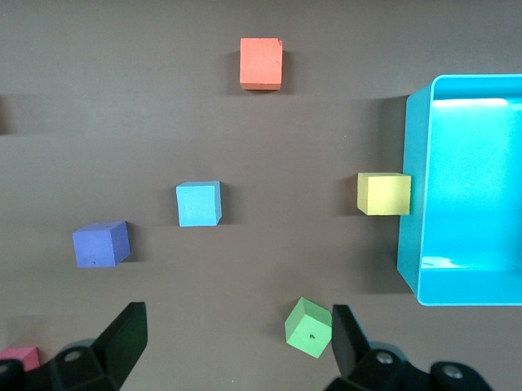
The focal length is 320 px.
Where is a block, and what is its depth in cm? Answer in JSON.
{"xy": [308, 322], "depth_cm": 50.8}
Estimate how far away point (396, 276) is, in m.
0.559
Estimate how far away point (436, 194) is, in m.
0.529
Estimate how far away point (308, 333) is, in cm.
51.1
